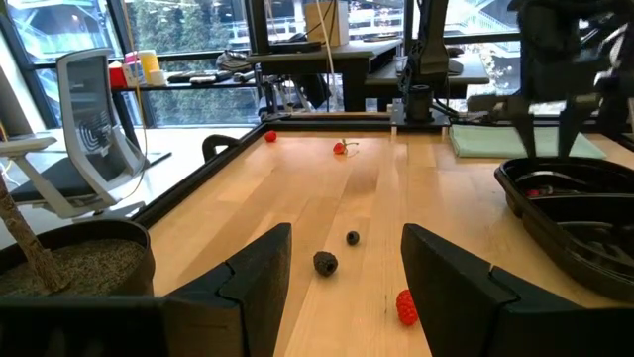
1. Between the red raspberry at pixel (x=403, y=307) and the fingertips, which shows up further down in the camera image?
In the camera image, the red raspberry at pixel (x=403, y=307) appears further down.
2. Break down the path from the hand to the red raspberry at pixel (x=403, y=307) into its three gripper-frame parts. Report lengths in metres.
Go 0.063 m to the right, 0.145 m down and 0.131 m forward.
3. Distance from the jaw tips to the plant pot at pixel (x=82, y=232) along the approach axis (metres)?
0.138 m more.
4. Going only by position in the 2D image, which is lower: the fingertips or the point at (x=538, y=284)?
In the 2D image, the point at (x=538, y=284) appears lower than the fingertips.
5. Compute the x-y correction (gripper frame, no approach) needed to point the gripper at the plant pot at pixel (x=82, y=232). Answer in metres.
The alignment correction needed for the plant pot at pixel (x=82, y=232) in the tool frame is 0.209 m to the left and 0.075 m down.
